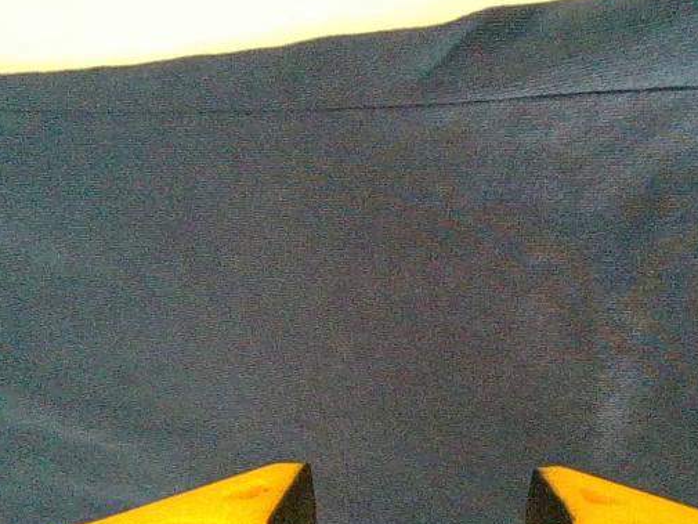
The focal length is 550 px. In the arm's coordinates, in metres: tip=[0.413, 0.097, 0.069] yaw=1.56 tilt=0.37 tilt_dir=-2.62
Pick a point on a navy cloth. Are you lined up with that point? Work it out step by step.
Navy cloth: pixel (430, 263)
Where the gripper would land: (458, 395)
Gap right in the image ≈ -0.007 m
Gap up in the image ≈ 0.035 m
Image right, in the arm's axes = (cos(yaw), sin(yaw)) = (cos(1.56), sin(1.56)) = (0.011, 1.000)
Image up, in the arm's axes = (-sin(yaw), cos(yaw)) = (-1.000, 0.011)
Move = gap right · image right + gap up · image up = -0.007 · (0.011, 1.000) + 0.035 · (-1.000, 0.011) = (-0.035, -0.007) m
Goal = tip + move = (0.413, 0.097) + (-0.035, -0.007) = (0.378, 0.090) m
Length of the move = √((-0.035)² + (-0.007)²) = 0.036 m
Lined up (within 0.02 m)? 0.036 ≥ 0.02, so no
